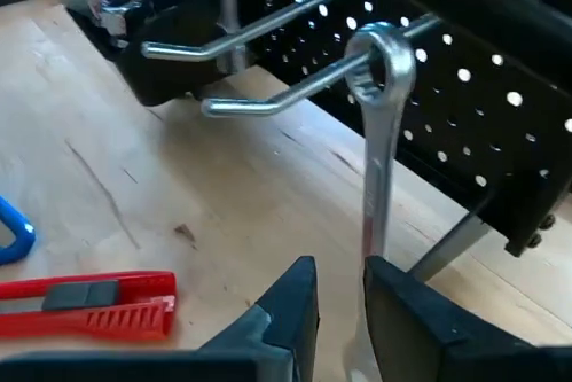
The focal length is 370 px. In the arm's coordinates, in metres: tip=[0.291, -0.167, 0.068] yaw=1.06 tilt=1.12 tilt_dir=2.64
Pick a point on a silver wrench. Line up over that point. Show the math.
Silver wrench: at (376, 172)
Going straight down, the gripper lands at: (334, 371)
Gap right in the image ≈ 0.010 m
Gap up in the image ≈ 0.024 m
Image right, in the arm's axes = (cos(yaw), sin(yaw)) = (cos(1.06), sin(1.06)) = (0.489, 0.872)
Image up, in the arm's axes = (-sin(yaw), cos(yaw)) = (-0.872, 0.489)
Move = gap right × image right + gap up × image up = 0.010 × (0.489, 0.872) + 0.024 × (-0.872, 0.489) = (-0.016, 0.020) m
Goal = tip + move = (0.291, -0.167) + (-0.016, 0.020) = (0.275, -0.147) m
Length of the move = √((-0.016)² + 0.020²) = 0.026 m
Lined up before the move (within 0.02 m)? 0.026 ≥ 0.02, so no
